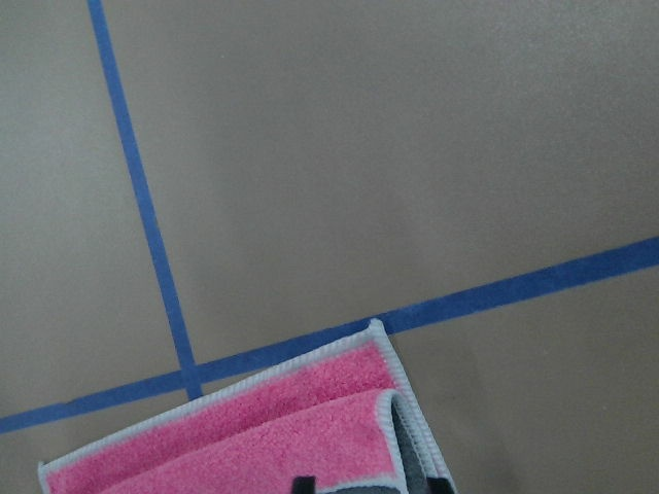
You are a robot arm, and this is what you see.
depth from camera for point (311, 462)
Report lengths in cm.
21.3cm
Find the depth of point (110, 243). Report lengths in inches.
10.9in
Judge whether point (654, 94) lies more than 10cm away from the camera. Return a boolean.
True
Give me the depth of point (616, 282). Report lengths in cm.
17.8cm
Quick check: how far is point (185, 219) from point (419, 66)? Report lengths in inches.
5.6in
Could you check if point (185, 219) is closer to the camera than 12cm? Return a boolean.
False
